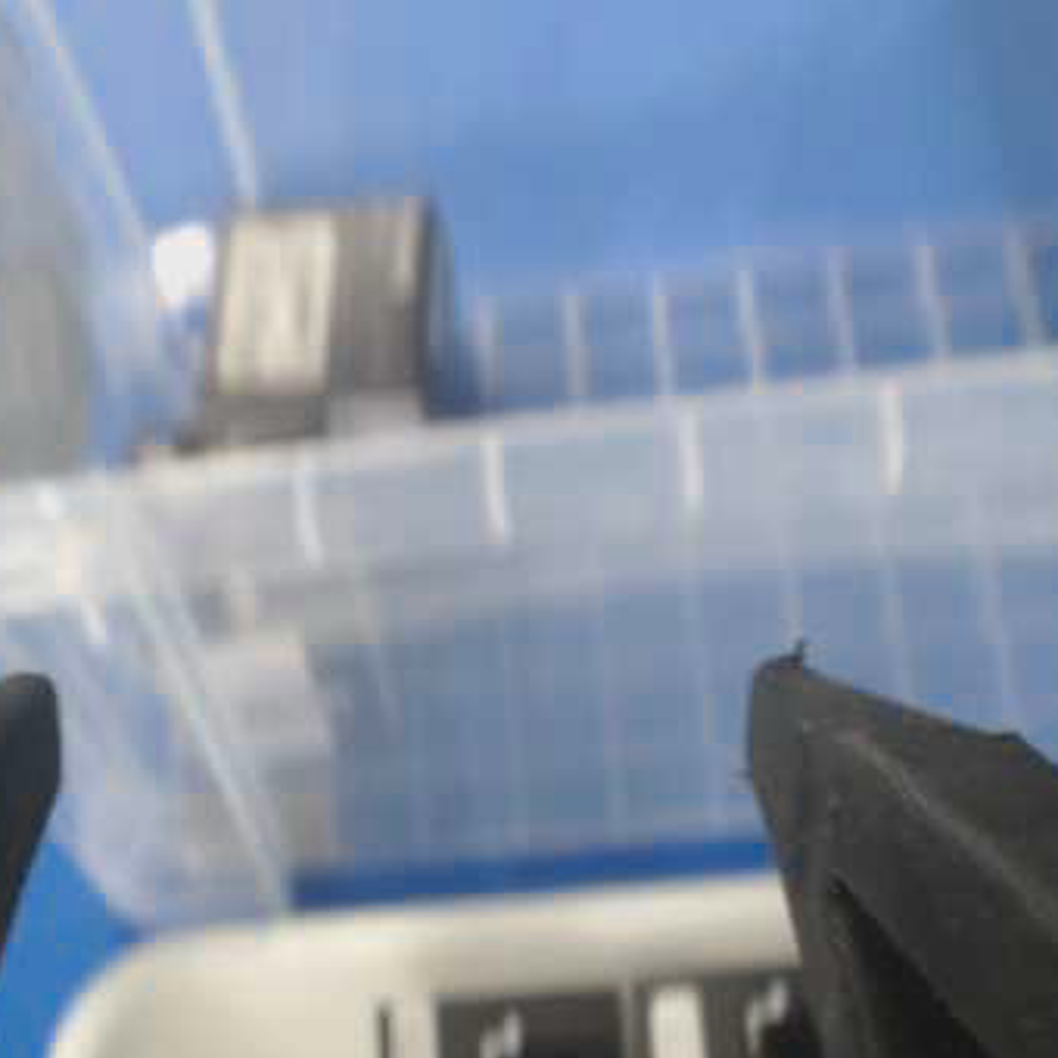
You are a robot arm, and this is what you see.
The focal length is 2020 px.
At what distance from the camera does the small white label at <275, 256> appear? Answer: 48.3 cm
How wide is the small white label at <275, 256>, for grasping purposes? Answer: 2.6 cm
